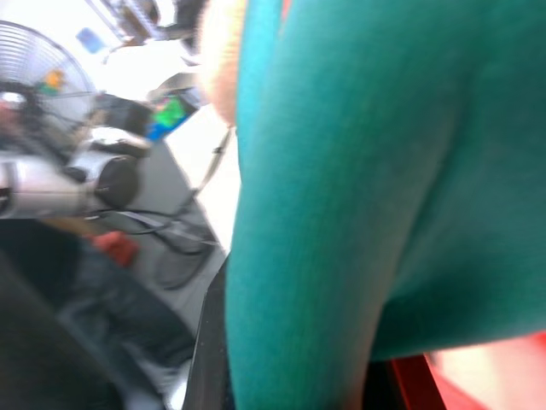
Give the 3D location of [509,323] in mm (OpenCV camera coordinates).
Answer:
(44, 22, 60)

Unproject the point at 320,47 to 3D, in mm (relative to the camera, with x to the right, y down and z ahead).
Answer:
(7, -22, 48)

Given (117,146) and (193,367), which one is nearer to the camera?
(193,367)

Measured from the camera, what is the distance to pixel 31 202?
32.0 centimetres

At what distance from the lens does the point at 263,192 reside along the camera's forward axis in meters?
0.051

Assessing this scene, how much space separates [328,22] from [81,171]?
0.369 meters

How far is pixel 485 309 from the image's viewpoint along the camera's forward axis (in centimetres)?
6.1

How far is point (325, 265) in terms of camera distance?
0.165ft

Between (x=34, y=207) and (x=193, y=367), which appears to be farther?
(x=34, y=207)

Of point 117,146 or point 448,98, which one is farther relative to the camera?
point 117,146

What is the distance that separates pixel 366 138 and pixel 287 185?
0.044ft

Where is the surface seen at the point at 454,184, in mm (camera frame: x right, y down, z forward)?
(31, -3, 56)

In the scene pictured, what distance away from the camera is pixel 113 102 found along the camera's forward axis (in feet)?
1.212

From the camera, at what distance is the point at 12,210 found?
0.313m

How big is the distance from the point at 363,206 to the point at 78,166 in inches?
14.82

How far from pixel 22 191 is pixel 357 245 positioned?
359 millimetres

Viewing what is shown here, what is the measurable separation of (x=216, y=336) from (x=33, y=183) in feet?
1.115

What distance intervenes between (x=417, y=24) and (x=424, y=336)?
53mm

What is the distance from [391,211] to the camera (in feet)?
0.173

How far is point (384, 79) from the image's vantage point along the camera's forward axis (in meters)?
0.048

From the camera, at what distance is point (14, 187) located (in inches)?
12.14
